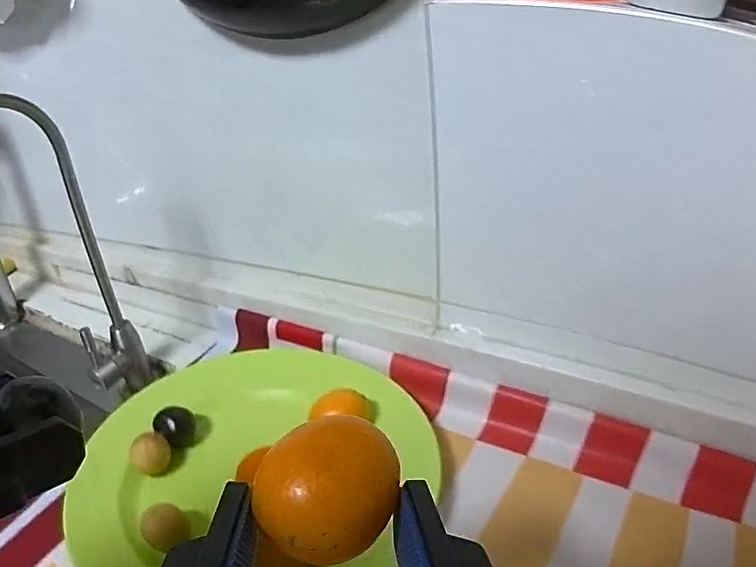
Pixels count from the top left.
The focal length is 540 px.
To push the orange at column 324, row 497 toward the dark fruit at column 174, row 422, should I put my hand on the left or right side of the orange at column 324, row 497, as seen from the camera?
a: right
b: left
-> a: right
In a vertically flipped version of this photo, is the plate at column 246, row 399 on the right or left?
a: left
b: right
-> a: left
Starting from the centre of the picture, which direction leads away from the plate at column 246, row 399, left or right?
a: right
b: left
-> a: right
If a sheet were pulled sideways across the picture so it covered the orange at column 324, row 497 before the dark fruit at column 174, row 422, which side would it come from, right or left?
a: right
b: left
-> a: right
